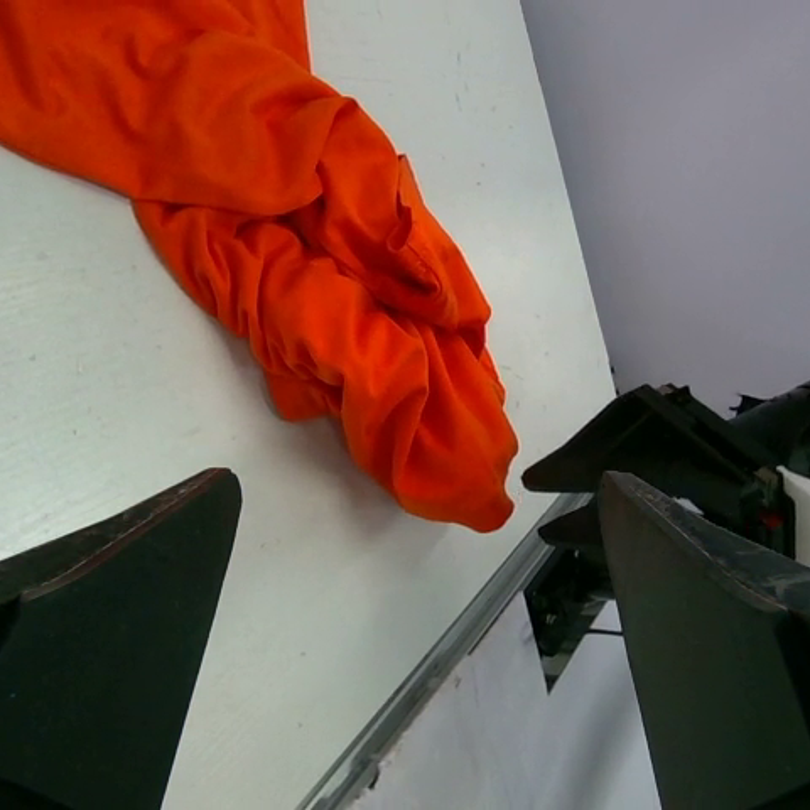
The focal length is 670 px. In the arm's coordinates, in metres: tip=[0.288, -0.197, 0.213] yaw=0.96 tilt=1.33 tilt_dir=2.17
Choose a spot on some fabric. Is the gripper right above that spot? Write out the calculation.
Fabric: pixel (280, 206)
Spot straight below the gripper: (23, 524)
Offset right in the image ≈ 0.083 m
Offset up in the image ≈ 0.167 m
Image right, in the arm's axes = (cos(yaw), sin(yaw)) = (cos(0.96), sin(0.96)) = (0.574, 0.819)
Image up, in the arm's axes = (-sin(yaw), cos(yaw)) = (-0.819, 0.574)
Move = offset right · image right + offset up · image up = 0.083 · (0.574, 0.819) + 0.167 · (-0.819, 0.574) = (-0.089, 0.164) m
New position = tip + move = (0.288, -0.197) + (-0.089, 0.164) = (0.199, -0.033) m
Length of the move = √((-0.089)² + 0.164²) = 0.187 m
Lined up (within 0.02 m)? 0.187 ≥ 0.02, so no
